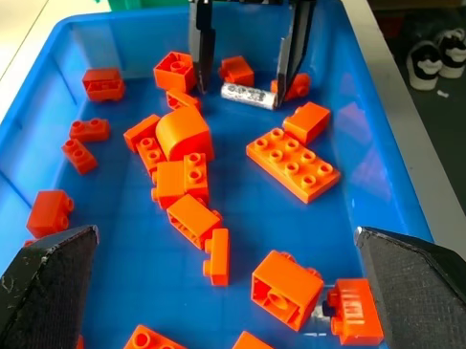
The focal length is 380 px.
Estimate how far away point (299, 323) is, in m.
0.187
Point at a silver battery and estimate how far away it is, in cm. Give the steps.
Location: (243, 94)
Opposite edges: (221, 89), (275, 101)
Size in the image = sqrt((275 - 221)^2 + (101 - 89)^2) = 55 px
Real size ≈ 4.5 cm
Distance from the camera = focal length * real size / size in the image = 380 * 4.5 / 55 = 31.1 cm
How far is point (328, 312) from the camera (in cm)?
19.4
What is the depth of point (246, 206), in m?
0.247
